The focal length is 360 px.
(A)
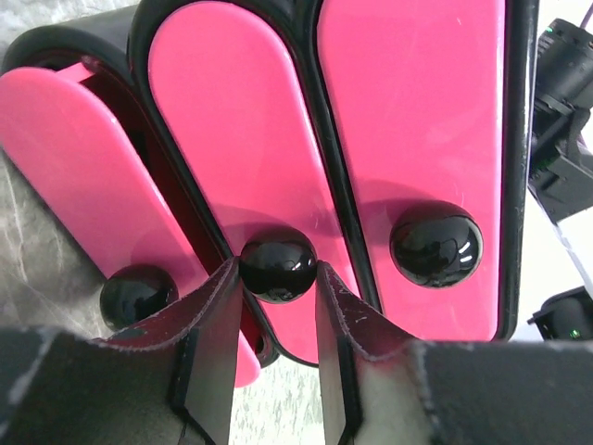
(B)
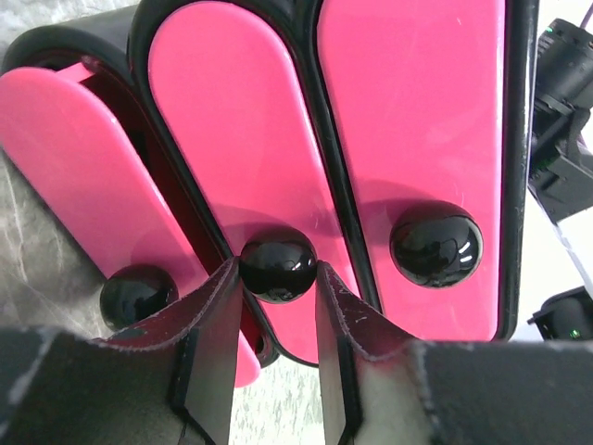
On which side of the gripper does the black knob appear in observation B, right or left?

right

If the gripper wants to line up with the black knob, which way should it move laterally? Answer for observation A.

right

